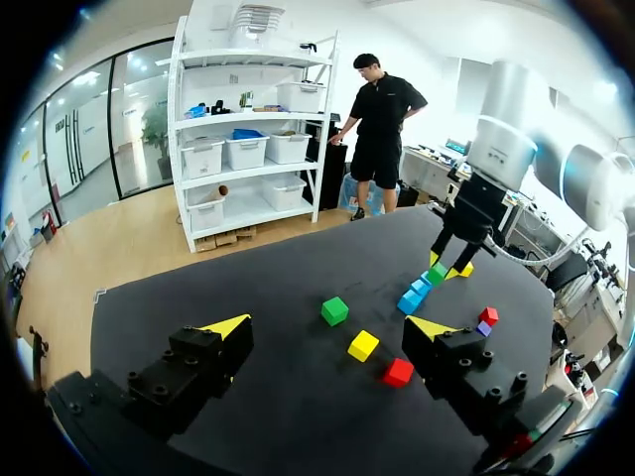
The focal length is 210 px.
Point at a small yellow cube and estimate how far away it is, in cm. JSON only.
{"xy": [362, 346], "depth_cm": 25.7}
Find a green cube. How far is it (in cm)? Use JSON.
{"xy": [333, 309], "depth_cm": 30.4}
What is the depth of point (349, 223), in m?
0.574
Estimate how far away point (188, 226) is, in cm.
125.2
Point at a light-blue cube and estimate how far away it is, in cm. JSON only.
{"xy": [411, 299], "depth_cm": 33.5}
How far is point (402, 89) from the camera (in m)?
1.110
